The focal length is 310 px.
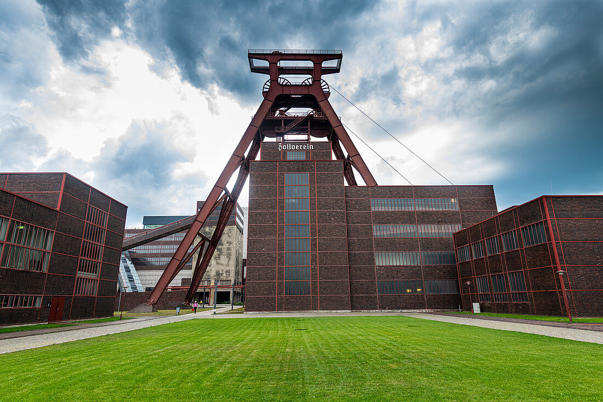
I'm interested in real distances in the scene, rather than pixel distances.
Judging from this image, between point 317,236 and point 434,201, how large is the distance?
17908 mm

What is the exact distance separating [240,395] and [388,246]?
130ft

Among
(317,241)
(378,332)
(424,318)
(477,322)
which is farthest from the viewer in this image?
(317,241)

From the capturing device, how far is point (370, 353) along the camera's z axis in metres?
10.5

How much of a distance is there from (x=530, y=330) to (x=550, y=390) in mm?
12696

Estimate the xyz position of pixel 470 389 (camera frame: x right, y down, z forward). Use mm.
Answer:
(3533, 3941, 6602)

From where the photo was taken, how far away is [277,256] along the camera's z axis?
136 feet

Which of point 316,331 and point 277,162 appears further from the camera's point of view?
point 277,162

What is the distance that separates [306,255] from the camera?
136 feet

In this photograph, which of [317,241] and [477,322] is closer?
[477,322]

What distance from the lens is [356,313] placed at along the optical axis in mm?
36188

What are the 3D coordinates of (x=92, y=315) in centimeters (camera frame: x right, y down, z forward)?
(-2189, 1199, 3297)

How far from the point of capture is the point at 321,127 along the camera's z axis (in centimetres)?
5194

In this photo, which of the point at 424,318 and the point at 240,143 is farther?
the point at 240,143

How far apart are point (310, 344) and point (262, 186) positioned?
32.5 meters

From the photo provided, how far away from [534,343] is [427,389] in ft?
29.0

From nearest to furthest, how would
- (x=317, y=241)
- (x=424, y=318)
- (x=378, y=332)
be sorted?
(x=378, y=332), (x=424, y=318), (x=317, y=241)

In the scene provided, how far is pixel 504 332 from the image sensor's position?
16.1 metres

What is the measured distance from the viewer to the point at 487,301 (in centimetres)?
3469

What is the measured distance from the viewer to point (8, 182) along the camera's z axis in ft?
95.3

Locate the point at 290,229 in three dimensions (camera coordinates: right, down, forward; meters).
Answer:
(-1.44, 3.85, 42.50)

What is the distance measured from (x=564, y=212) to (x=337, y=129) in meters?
29.6

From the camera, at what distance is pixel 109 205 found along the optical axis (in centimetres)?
3706
